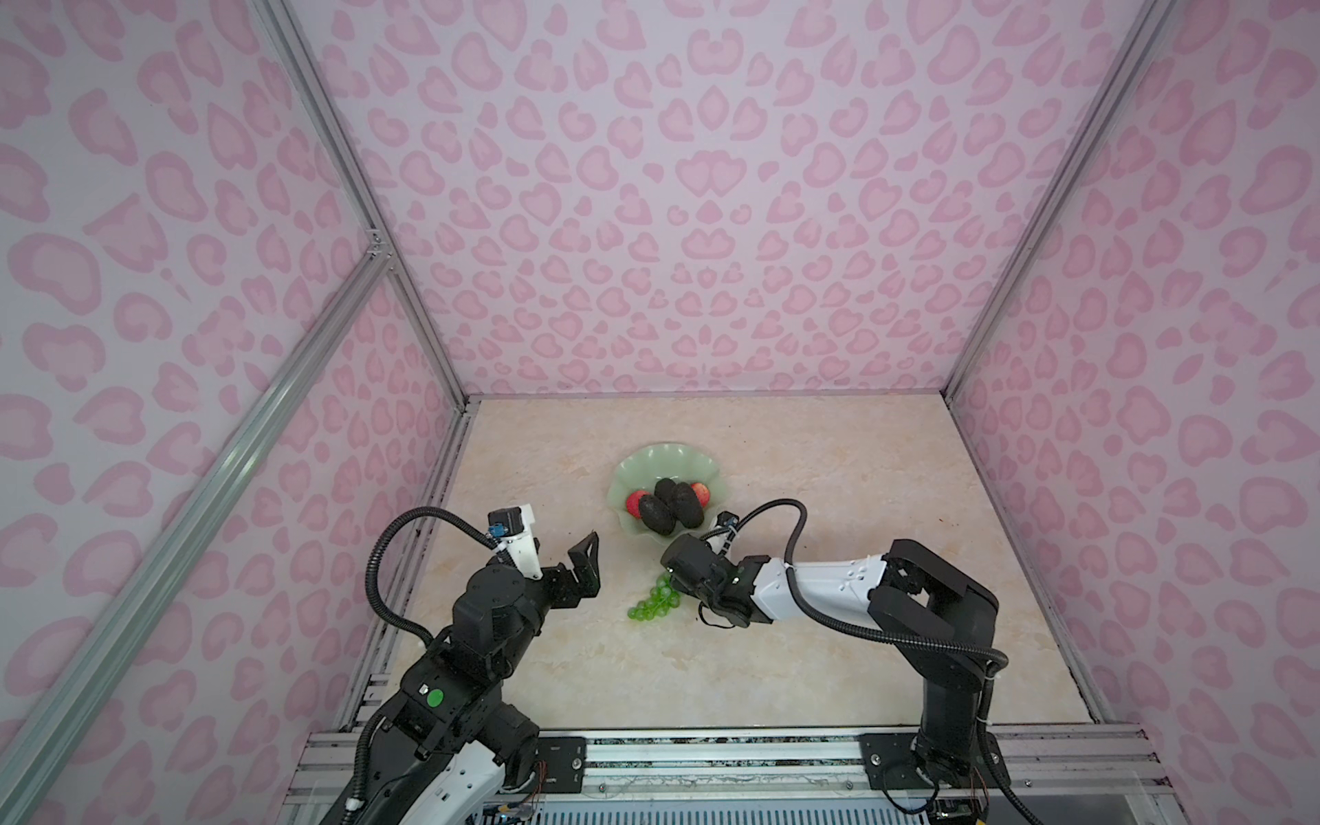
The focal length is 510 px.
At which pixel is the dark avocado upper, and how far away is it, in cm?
(656, 517), 94.2 cm
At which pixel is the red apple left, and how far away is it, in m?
(633, 500), 0.989 m
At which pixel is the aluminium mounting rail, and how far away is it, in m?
(797, 761), 0.759 m
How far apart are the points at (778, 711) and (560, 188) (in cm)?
94.5
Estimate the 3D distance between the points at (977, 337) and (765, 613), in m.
0.840
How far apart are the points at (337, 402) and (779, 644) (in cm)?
83.9
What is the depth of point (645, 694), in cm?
81.6
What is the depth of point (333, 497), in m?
0.840
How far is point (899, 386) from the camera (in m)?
1.262
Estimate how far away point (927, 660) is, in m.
0.492
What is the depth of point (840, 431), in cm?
116.9
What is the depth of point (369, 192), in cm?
88.1
